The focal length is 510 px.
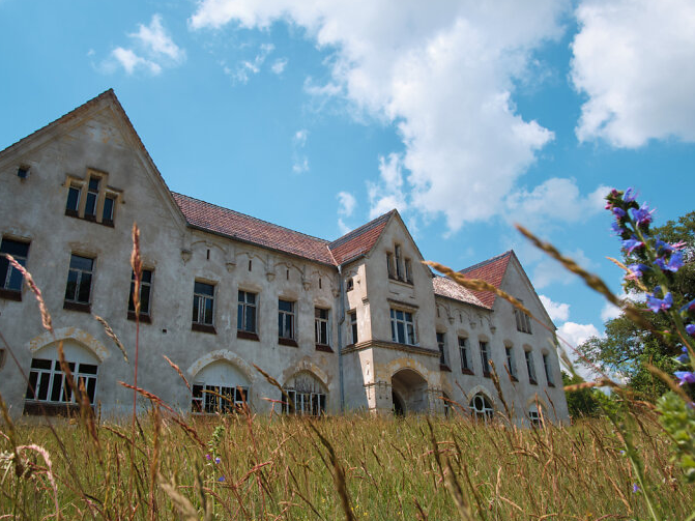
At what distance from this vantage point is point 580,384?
1.44m

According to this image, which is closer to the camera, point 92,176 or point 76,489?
point 76,489

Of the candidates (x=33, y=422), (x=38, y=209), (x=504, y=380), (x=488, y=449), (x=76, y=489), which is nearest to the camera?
(x=76, y=489)

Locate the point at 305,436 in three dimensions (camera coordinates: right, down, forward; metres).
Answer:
(-0.39, 1.57, 4.62)

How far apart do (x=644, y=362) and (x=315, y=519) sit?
7.44 feet

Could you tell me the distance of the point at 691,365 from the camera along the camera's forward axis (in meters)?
1.43

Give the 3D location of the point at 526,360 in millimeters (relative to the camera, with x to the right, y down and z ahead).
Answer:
(10625, 5953, 31163)

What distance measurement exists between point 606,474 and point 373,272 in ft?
66.5

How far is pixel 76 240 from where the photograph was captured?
1633 cm

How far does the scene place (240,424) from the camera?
4.66 meters

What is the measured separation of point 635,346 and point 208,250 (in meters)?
32.2

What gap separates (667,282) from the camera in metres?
1.48

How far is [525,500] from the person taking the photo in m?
2.69

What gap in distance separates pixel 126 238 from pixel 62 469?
46.4 ft

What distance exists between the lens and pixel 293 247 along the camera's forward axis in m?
23.7

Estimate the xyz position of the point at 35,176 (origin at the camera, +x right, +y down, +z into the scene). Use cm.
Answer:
(-1011, -273, 1613)

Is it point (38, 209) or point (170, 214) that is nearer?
point (38, 209)

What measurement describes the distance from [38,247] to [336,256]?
1343 centimetres

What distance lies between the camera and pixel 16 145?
52.1 feet

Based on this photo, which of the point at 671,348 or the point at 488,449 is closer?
the point at 671,348

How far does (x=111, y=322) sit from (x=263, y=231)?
29.8 ft

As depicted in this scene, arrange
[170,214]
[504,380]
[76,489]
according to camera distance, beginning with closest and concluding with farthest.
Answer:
[76,489]
[170,214]
[504,380]

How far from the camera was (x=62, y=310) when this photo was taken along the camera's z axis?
15300 millimetres
